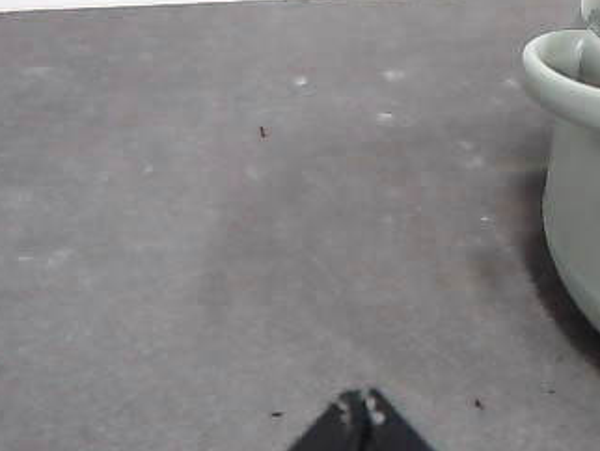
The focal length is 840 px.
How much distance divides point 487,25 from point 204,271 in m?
0.38

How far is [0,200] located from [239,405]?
21.2cm

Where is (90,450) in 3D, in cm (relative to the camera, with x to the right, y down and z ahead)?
(-7.1, 7.7, 29.4)

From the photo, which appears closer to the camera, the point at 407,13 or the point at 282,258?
the point at 282,258

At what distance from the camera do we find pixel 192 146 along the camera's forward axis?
19.69 inches

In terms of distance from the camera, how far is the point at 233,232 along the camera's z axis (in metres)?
0.41

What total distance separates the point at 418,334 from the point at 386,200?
0.364 ft

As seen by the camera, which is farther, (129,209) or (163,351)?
(129,209)

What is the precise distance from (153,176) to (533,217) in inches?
8.06

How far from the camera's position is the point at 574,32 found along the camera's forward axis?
0.28 m

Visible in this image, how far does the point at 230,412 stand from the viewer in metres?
0.30

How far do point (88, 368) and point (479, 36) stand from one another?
1.408 feet

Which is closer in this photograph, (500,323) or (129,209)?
(500,323)

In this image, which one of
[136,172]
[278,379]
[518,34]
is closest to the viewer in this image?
[278,379]

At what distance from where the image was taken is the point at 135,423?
0.996 ft

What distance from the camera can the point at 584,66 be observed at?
0.908 feet

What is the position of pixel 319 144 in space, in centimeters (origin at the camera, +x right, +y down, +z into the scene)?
(1.2, -4.7, 49.4)

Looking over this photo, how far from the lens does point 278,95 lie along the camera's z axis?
559mm

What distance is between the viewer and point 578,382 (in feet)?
1.01

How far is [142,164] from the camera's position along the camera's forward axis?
481 mm

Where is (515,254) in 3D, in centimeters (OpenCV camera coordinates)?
(9.9, 1.3, 38.2)

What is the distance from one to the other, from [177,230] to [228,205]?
0.103 feet

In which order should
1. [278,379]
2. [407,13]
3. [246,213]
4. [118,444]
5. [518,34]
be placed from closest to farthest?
[118,444], [278,379], [246,213], [518,34], [407,13]
